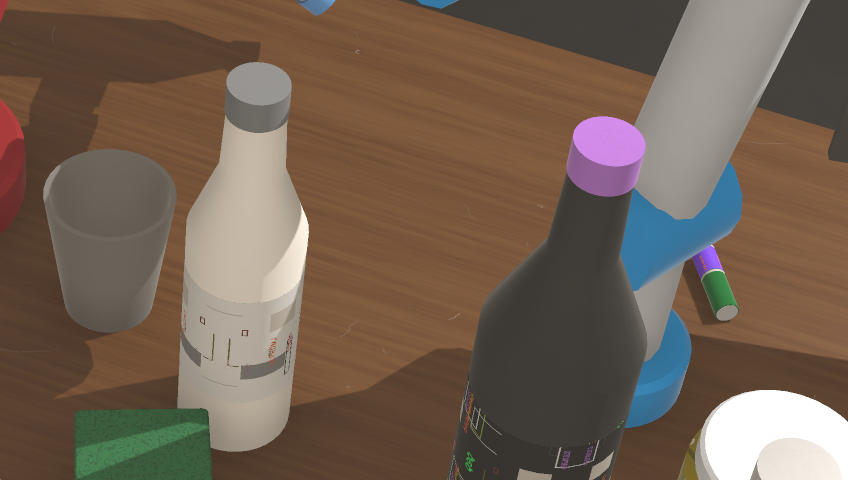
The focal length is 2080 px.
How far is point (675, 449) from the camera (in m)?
1.133
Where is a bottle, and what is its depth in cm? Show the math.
Location: (561, 332)
Opposite edges: (492, 290), (642, 321)
Size in the image = √((642 − 492)² + (321 − 290)²) = 153 px
Real size ≈ 6.8 cm
Distance = focal length × real size / size in the image = 2080 × 6.8 / 153 = 92.4 cm
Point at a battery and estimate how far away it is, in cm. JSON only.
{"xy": [715, 284], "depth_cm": 120.7}
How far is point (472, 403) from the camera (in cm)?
94.6
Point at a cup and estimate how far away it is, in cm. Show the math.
Location: (109, 207)
Opposite edges: (80, 324), (120, 150)
Size in the image = √((120 − 80)² + (324 − 150)²) = 179 px
Real size ≈ 9.9 cm
Distance = focal length × real size / size in the image = 2080 × 9.9 / 179 = 115.0 cm
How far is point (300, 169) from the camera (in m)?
1.254
